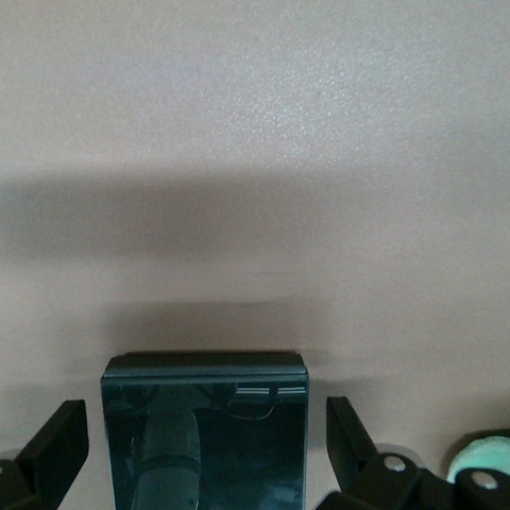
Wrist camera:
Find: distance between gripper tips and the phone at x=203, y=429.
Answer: The phone at x=203, y=429 sits 2.2 cm from the gripper's fingertips.
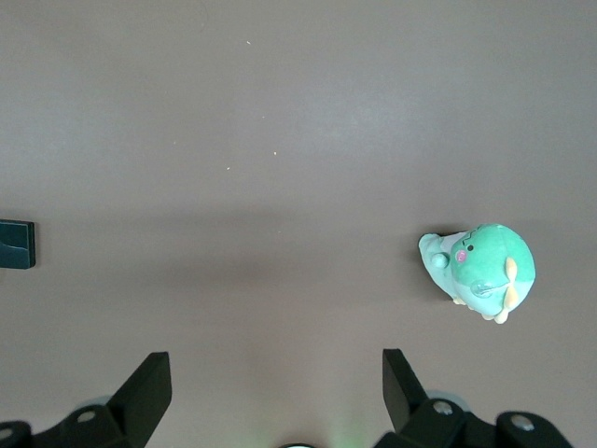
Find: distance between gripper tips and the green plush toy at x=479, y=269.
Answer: The green plush toy at x=479, y=269 sits 38.4 cm from the gripper's fingertips.
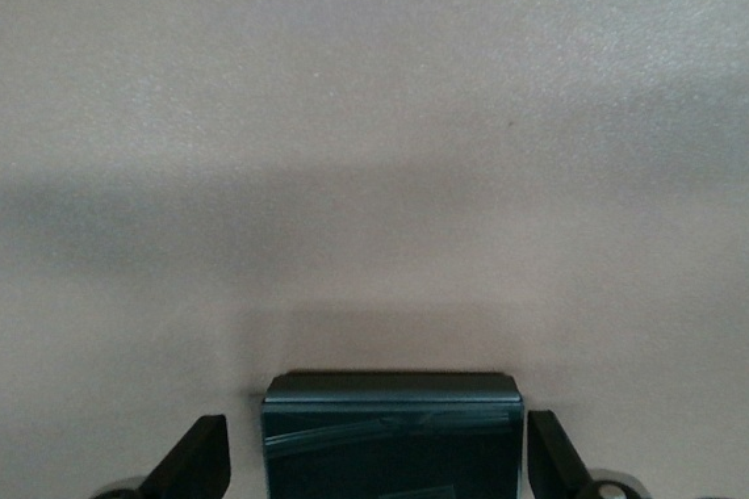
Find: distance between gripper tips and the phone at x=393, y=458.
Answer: The phone at x=393, y=458 sits 2.8 cm from the gripper's fingertips.
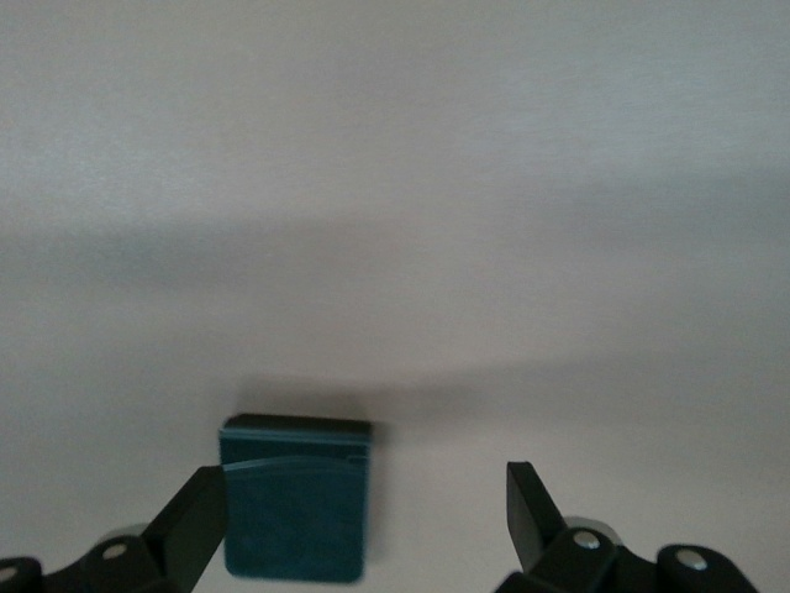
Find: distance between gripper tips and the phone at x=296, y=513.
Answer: The phone at x=296, y=513 sits 8.5 cm from the gripper's fingertips.
